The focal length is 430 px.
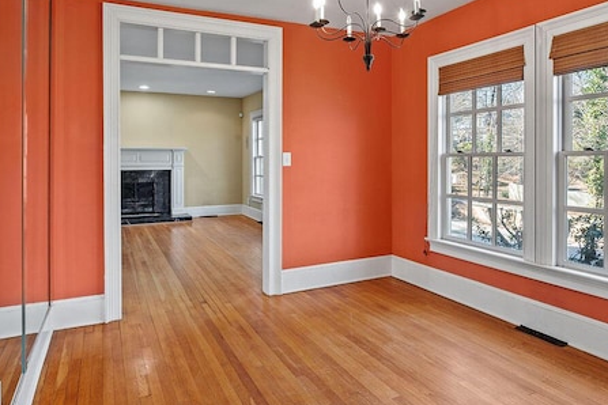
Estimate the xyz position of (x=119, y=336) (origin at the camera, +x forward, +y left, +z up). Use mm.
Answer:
(3362, 1357, -976)

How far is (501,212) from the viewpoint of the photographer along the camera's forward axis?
3598 millimetres

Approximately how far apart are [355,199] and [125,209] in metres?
5.97

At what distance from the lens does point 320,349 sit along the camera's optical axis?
3.08m

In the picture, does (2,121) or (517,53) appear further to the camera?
(517,53)

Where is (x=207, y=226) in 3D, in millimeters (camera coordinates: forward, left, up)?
(8240, 1785, -420)

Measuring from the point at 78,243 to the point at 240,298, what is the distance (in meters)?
1.45

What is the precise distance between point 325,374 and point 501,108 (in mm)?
2496

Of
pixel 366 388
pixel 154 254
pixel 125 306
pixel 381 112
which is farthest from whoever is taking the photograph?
pixel 154 254

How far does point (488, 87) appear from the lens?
3601mm

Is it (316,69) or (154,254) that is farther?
(154,254)

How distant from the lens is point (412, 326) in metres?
3.42

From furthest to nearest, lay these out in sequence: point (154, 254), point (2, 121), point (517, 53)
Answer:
point (154, 254) → point (517, 53) → point (2, 121)

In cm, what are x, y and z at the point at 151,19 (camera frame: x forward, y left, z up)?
(362, 129, 156)

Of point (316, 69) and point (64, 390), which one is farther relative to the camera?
point (316, 69)

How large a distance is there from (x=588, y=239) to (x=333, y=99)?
8.51ft

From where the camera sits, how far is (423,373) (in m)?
2.71

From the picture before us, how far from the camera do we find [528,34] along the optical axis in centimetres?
309

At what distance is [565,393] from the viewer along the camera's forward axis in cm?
241

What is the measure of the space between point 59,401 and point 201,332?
1059mm

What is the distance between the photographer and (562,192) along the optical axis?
3.04m

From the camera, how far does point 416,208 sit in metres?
4.42

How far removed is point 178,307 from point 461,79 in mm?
3217
